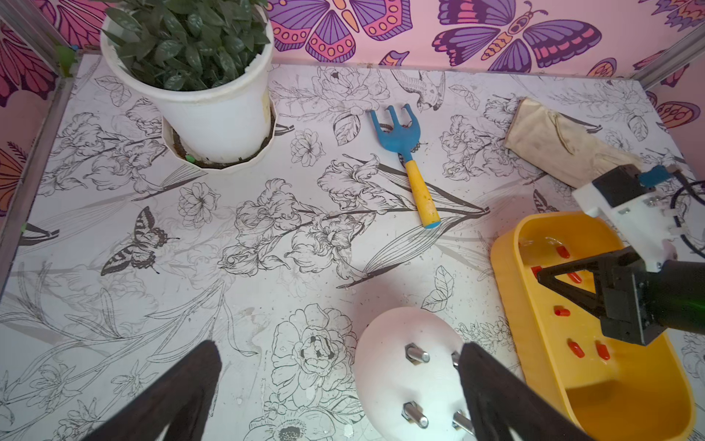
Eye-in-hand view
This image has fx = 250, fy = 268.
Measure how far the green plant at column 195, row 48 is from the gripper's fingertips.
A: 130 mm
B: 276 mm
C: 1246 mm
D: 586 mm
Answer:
B
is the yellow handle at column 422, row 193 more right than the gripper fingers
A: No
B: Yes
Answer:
B
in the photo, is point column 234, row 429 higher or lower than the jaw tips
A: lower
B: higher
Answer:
A
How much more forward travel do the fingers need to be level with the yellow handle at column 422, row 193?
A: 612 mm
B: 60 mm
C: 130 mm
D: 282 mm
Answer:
D
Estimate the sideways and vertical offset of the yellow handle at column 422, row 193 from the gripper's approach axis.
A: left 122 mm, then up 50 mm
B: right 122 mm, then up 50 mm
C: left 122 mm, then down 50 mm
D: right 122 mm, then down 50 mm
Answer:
D
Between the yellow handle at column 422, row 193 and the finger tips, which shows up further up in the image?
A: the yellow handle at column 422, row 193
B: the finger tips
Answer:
A
